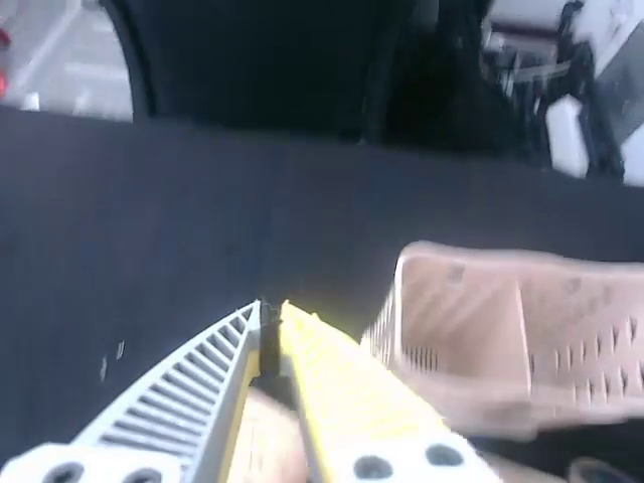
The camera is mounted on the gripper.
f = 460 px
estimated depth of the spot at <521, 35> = 145.8 cm
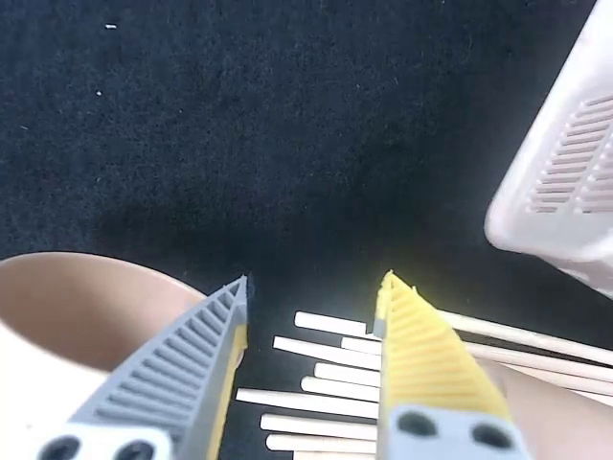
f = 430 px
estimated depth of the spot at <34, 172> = 16.5 cm
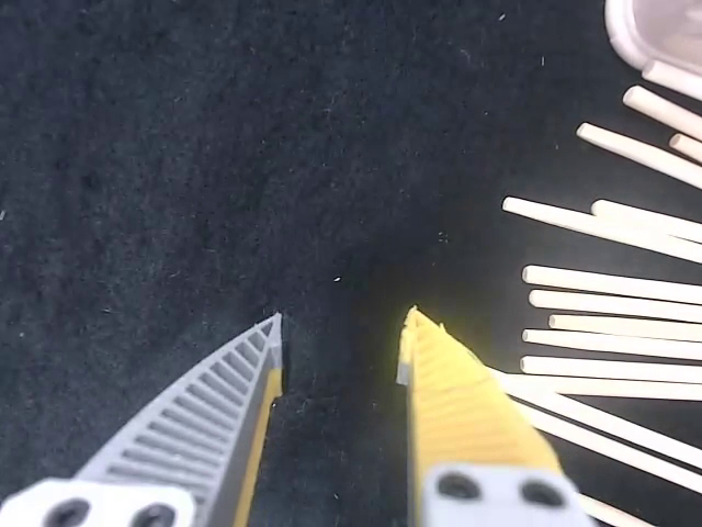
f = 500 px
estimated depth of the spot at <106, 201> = 14.8 cm
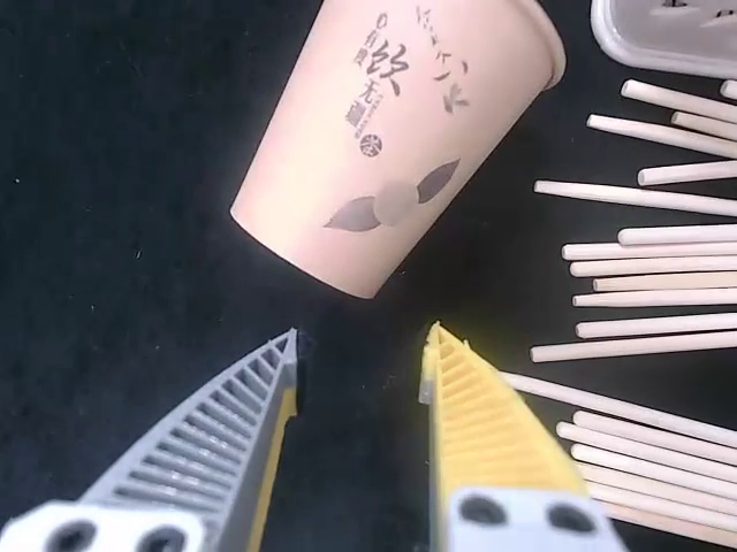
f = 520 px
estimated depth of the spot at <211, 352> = 19.6 cm
